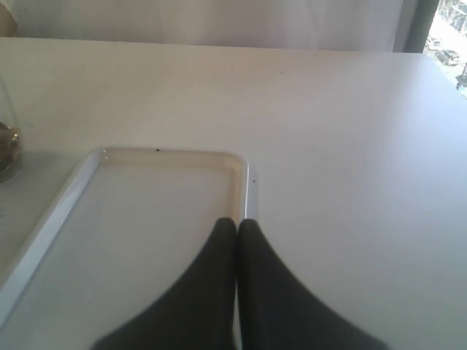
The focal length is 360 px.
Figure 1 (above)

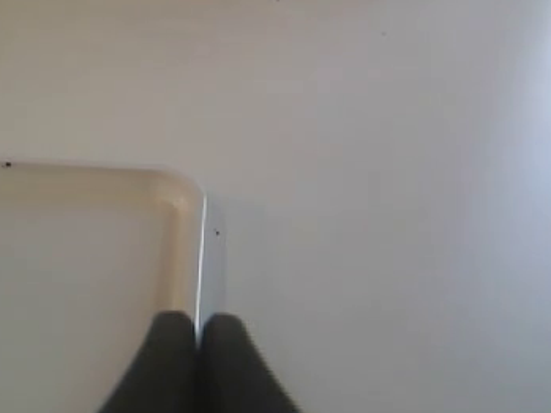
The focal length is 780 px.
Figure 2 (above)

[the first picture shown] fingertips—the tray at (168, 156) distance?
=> approx 30.4 centimeters
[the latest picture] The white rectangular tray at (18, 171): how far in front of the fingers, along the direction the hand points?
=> 28.8 centimeters or so.
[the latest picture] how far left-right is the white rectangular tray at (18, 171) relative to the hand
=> Around 8.8 centimeters to the left.
